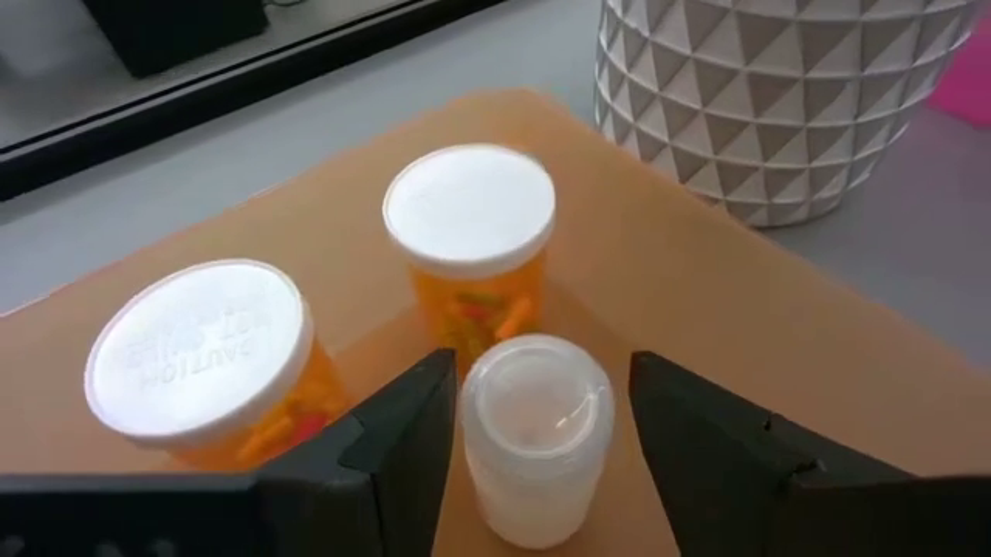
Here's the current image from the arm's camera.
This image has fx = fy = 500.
**To pass between the wide bottles located at (197, 348) and the slim bottle located at (533, 463) without going around either, which side of the wide bottles located at (197, 348) should the fingers skim past, left or right?**
right

**Suppose the slim bottle located at (533, 463) and the wide bottles located at (197, 348) switched positions. On which side of the wide bottles located at (197, 348) would the slim bottle located at (533, 463) then be, left or right?**
left

